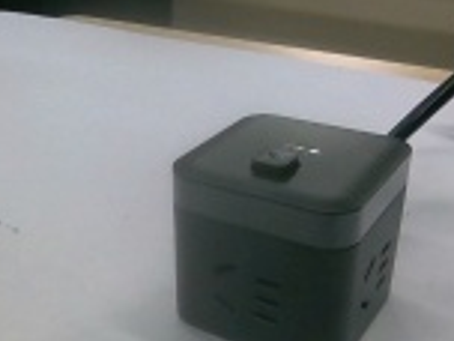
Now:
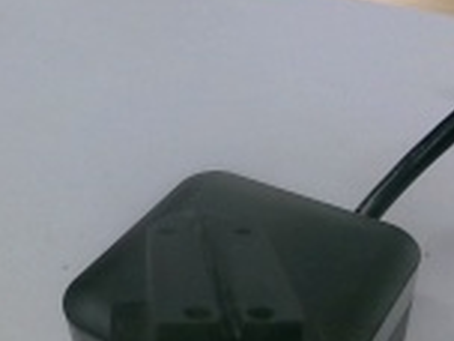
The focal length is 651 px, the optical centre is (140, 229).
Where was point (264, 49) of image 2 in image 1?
[269, 94]
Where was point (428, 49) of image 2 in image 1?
[399, 98]
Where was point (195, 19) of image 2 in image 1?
[210, 74]
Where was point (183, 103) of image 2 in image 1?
[208, 124]
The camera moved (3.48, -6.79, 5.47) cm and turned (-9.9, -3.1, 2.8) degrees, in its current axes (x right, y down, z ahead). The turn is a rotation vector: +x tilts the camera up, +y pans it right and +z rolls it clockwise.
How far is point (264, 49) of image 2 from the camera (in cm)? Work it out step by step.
Same point in image 1: (269, 94)
Lens distortion: small
With the camera's turn undone = (269, 94) rotated by (9.9, 3.1, -2.8) degrees = (304, -39)
Parallax in y = -39 - 49 = -88 px
Pixels from centre = -39 - 229 = -268 px
Depth = (focal length · move down - pixels from centre · move ahead) / parallax = (651 · (-6.79) - (-268) · 5.47) / (-88) = (-4420.29 - (-1465.96)) / (-88) = -2954.33 / (-88) = 33.6 cm
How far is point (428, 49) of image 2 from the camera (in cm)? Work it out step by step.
Same point in image 1: (399, 98)
Lens distortion: small
With the camera's turn undone = (399, 98) rotated by (9.9, 3.1, -2.8) degrees = (446, -44)
Parallax in y = -44 - 49 = -93 px
Pixels from centre = -44 - 229 = -273 px
Depth = (focal length · move down - pixels from centre · move ahead) / parallax = (651 · (-6.79) - (-273) · 5.47) / (-93) = (-4420.29 - (-1493.31)) / (-93) = -2926.98 / (-93) = 31.5 cm
